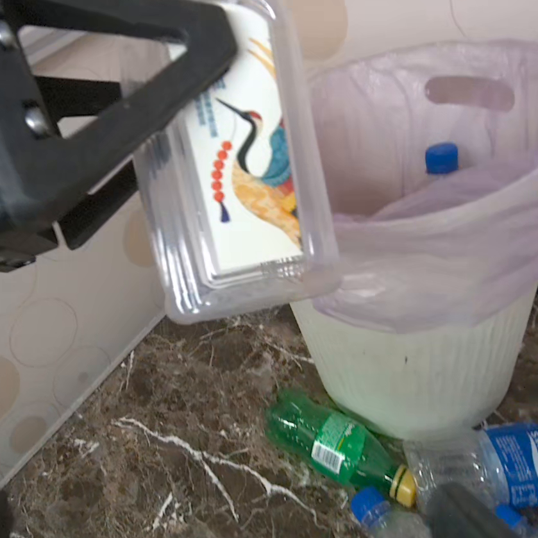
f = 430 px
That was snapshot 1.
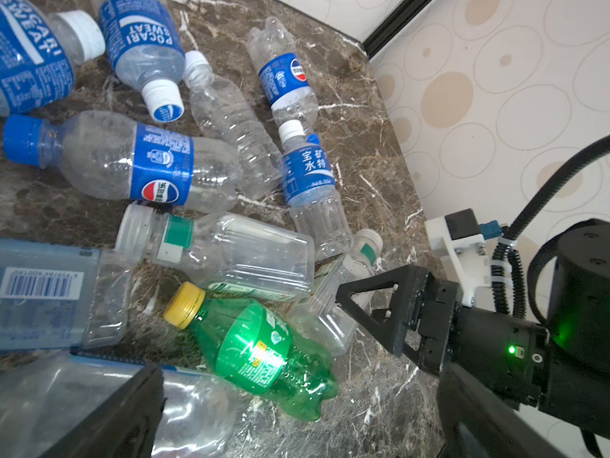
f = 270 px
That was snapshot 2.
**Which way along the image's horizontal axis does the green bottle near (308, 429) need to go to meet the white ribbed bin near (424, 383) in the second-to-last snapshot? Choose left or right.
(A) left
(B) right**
(B)

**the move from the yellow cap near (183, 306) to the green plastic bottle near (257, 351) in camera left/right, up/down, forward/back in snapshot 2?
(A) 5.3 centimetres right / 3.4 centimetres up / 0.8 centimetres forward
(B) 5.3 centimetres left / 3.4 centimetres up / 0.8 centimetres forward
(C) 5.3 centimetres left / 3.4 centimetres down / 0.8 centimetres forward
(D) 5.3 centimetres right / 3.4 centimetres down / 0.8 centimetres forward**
(D)

